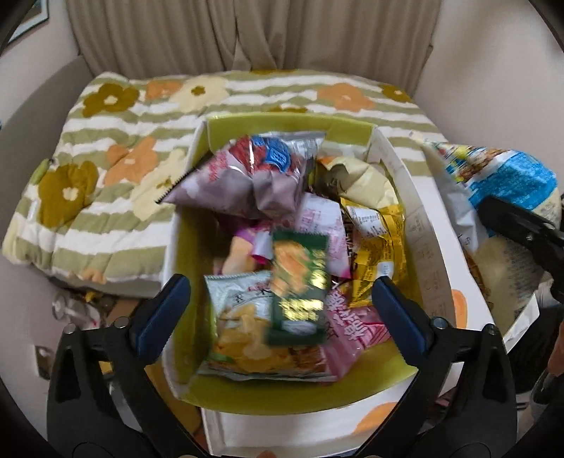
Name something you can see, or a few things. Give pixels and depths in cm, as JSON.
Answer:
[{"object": "green snack packet", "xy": [300, 289], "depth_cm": 15.9}]

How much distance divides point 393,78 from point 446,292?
4.847 ft

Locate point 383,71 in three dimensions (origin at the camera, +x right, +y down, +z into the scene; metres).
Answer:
(0.656, -0.970, 1.071)

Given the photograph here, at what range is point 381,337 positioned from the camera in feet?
0.576

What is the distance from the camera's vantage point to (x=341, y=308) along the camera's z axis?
201 mm

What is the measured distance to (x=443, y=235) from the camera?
333mm

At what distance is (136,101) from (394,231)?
3.527 ft

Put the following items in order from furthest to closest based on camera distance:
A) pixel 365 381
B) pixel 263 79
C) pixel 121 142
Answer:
pixel 263 79, pixel 121 142, pixel 365 381

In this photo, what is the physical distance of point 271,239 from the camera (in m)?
0.187

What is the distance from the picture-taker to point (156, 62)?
0.871 metres

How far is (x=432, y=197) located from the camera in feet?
1.252

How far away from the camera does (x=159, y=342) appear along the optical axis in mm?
68

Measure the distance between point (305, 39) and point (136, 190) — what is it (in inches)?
44.29

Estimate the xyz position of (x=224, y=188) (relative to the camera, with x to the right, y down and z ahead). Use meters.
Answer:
(-0.046, -0.024, 0.163)

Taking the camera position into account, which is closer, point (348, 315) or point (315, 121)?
point (348, 315)

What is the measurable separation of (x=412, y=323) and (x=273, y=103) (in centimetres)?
90.3

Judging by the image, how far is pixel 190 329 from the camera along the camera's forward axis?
162 mm
